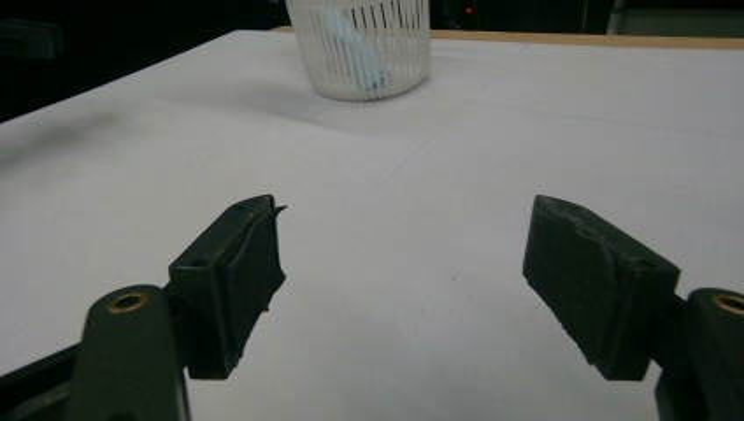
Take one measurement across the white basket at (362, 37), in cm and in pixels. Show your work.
Real size ~ 11.6 cm
Edges: (300, 49), (429, 49)
Size in the image = 429 - 300 = 129 px
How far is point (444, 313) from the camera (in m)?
0.165
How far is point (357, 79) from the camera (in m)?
0.329
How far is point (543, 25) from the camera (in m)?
1.452
